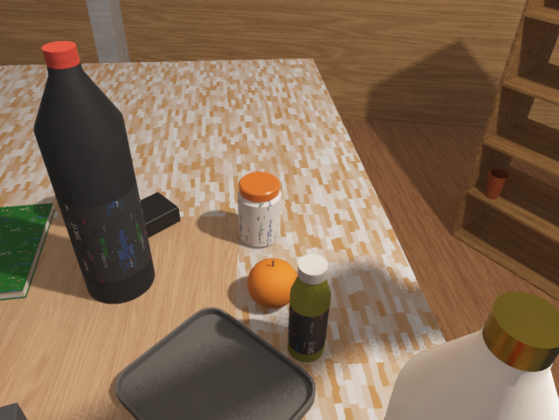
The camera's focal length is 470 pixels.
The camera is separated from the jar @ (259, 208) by 63.5 cm.
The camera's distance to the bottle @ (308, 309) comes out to 47.9 cm.
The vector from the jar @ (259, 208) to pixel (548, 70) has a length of 150.8 cm.
